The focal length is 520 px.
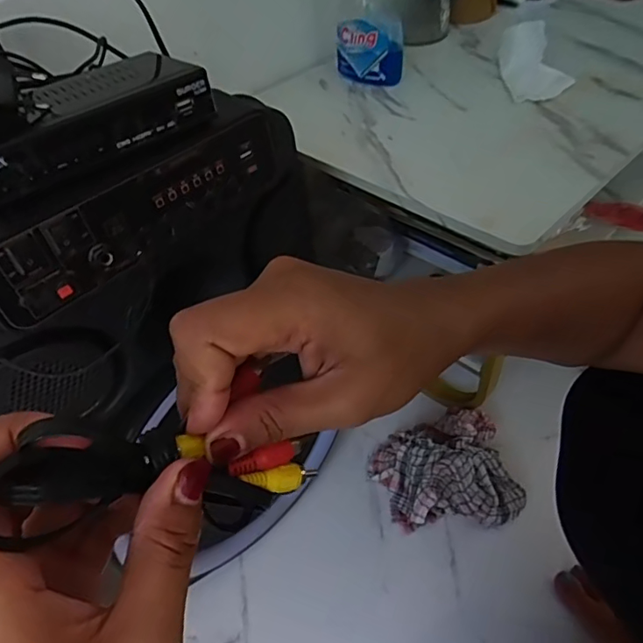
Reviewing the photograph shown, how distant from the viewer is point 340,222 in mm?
789

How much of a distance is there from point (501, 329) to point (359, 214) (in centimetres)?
53.1

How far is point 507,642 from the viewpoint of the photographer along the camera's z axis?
1.945 ft

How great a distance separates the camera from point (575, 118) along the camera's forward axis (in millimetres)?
605

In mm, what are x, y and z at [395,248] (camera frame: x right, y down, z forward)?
(111, -109, 781)

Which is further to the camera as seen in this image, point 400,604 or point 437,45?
point 437,45

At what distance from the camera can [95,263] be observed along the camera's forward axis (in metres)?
0.35

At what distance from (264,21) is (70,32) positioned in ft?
1.28

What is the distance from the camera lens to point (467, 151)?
0.57 m

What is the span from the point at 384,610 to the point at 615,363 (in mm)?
446

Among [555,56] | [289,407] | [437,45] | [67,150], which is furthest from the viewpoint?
[437,45]

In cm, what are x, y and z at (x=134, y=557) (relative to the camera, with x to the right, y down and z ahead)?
(-5.8, 7.3, 16.2)

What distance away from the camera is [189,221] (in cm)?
39.1

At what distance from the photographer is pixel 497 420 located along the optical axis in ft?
2.49

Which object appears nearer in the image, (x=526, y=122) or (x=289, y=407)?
(x=289, y=407)

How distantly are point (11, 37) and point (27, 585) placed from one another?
0.54m

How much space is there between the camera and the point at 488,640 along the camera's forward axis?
1.955 ft

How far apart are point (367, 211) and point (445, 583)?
505mm

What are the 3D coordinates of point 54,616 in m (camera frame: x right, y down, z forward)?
(-0.072, 0.080, 0.141)

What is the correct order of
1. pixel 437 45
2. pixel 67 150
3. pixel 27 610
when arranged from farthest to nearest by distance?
pixel 437 45 > pixel 67 150 > pixel 27 610

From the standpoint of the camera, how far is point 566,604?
603 millimetres

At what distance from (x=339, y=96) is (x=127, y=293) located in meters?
0.43

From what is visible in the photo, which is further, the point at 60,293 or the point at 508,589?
the point at 508,589
